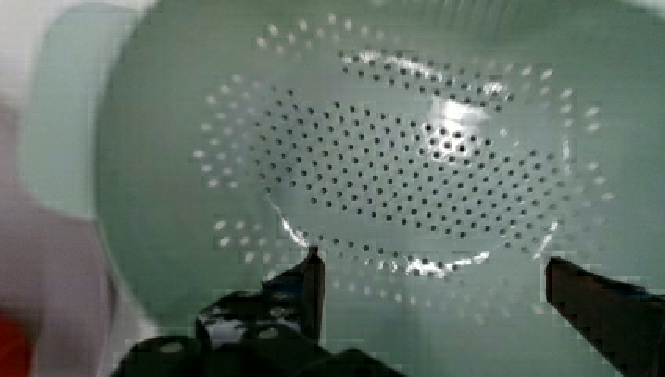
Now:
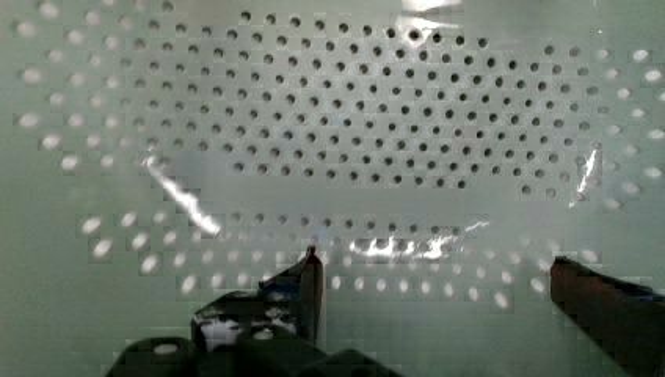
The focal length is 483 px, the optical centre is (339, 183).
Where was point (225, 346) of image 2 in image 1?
on the gripper
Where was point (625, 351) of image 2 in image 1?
on the gripper
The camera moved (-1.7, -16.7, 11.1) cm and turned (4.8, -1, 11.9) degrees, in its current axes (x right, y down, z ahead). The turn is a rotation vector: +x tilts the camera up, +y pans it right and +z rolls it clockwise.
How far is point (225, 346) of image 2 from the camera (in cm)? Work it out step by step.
In image 1: it moves with the camera, so can't triangulate
Depth by eye ≈ 10.6 cm
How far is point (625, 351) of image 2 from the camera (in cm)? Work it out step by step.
In image 1: it moves with the camera, so can't triangulate
Depth by eye ≈ 12.9 cm
